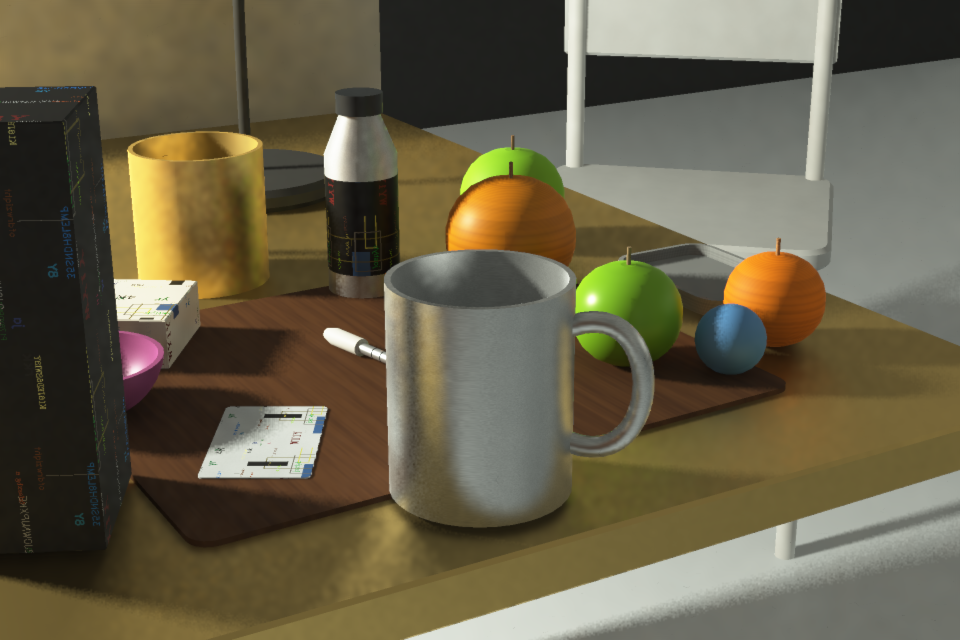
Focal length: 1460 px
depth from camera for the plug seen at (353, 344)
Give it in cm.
84.2
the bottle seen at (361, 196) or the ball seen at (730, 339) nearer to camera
ball
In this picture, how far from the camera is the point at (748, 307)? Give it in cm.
84.4
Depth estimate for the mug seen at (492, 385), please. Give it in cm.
62.5
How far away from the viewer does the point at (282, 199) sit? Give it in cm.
114.5
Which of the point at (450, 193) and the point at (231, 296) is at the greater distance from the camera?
point at (450, 193)
